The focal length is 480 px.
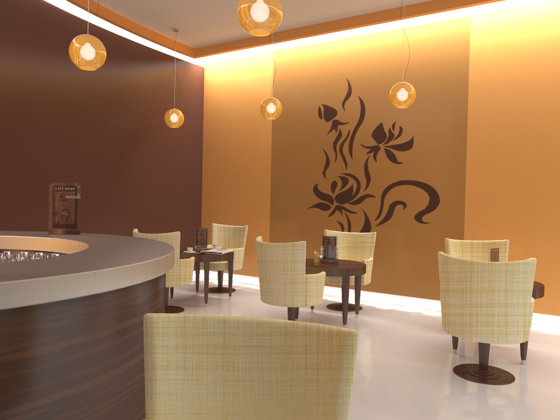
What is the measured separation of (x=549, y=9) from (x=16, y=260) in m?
6.33

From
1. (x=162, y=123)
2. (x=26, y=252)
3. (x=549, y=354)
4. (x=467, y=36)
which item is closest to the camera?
(x=26, y=252)

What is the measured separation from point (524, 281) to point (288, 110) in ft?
16.5

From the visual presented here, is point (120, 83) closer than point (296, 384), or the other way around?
point (296, 384)

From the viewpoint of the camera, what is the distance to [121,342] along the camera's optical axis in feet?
7.46

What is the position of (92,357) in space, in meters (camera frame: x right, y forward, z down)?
(-0.82, 2.10, 0.64)

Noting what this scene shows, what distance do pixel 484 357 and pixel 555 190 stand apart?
283 cm

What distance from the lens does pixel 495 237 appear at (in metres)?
6.19

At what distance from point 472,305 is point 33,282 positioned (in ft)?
10.3

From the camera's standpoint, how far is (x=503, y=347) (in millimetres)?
4817

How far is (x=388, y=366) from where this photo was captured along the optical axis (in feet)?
13.8

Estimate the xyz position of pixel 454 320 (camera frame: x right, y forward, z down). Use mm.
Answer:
(1399, 3884, 887)

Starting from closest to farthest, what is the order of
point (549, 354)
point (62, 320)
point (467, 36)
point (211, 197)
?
point (62, 320), point (549, 354), point (467, 36), point (211, 197)

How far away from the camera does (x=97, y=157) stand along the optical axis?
22.5 feet

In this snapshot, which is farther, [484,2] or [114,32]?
[114,32]

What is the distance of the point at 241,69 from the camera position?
839cm

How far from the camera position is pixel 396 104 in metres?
5.46

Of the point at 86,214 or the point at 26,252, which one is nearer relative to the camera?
the point at 26,252

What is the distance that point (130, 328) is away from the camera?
2352 mm

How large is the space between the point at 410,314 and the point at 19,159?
5.10 metres

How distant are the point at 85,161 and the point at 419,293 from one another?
4.96m

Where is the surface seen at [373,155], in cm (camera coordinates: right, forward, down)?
(136, 708, -79)

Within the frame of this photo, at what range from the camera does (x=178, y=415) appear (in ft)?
5.46
